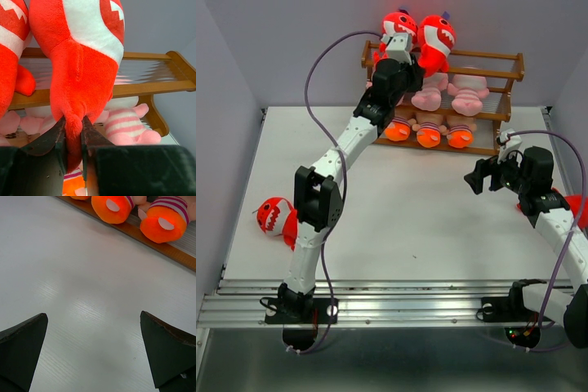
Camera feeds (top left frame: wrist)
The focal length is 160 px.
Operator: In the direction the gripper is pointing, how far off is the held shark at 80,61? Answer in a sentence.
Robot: The held shark at 80,61 lies ahead of the gripper tips, along the gripper axis, by 0.034 m.
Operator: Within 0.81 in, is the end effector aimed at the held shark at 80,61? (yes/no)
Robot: No.
